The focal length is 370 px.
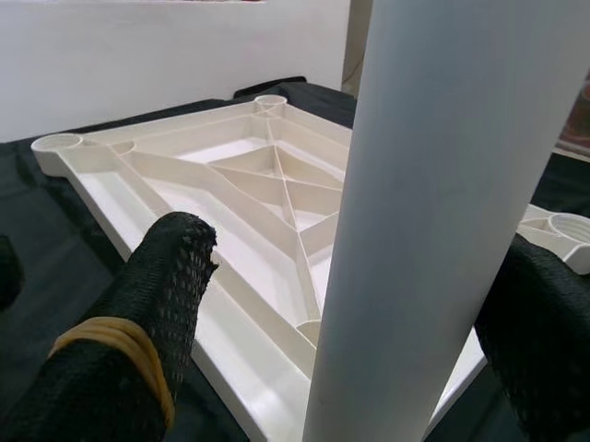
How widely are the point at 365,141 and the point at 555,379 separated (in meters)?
0.052

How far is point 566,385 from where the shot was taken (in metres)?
0.060

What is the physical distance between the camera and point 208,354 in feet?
0.709

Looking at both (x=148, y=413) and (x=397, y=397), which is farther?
(x=397, y=397)

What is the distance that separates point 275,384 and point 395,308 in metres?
0.156

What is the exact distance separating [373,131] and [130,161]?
42.4 cm

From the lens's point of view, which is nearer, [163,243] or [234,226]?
[163,243]

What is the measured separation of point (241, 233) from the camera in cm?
34.5

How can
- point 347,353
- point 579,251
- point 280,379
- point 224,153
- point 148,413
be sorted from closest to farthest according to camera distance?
point 148,413 → point 347,353 → point 280,379 → point 579,251 → point 224,153

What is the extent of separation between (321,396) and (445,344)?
3.4 centimetres

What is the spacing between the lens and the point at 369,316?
2.90 inches

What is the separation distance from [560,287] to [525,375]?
0.057ft

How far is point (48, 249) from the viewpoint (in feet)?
1.082

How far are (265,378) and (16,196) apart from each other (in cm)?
36.1

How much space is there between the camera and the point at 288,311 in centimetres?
26.1

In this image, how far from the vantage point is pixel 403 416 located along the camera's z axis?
0.277 ft

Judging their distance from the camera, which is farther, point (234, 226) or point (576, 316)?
point (234, 226)

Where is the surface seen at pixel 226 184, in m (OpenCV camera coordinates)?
(-0.071, -0.034, 0.390)

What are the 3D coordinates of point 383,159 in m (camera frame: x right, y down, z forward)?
(0.015, -0.010, 0.062)

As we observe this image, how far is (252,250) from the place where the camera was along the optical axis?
12.78 inches

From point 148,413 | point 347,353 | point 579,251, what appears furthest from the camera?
point 579,251

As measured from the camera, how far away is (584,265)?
312 mm

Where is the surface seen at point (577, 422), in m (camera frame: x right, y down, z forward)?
(0.045, 0.033, 0.060)
